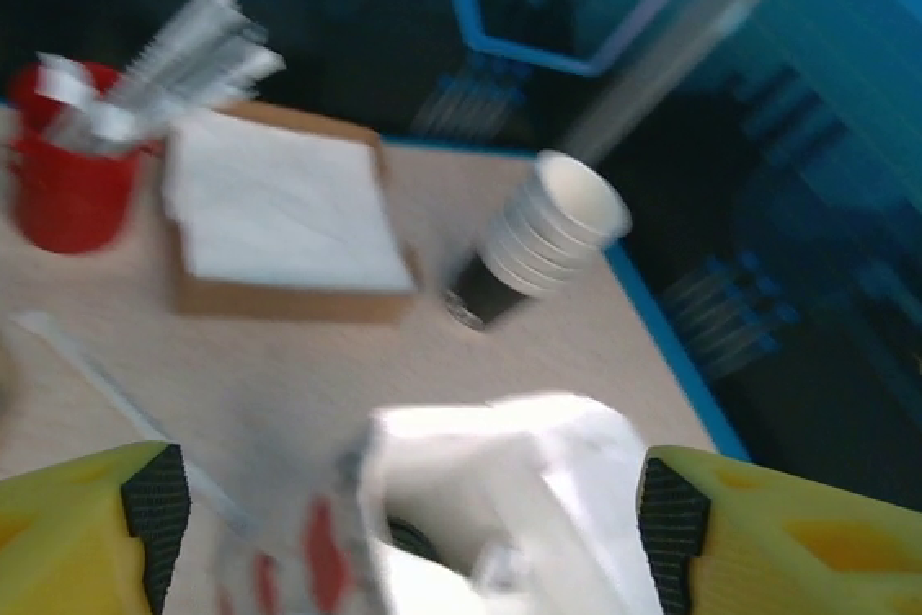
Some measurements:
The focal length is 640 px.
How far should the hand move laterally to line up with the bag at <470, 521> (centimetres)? Probably 3.3 centimetres right.
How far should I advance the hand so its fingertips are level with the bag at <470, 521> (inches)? Something like 6.5 inches.
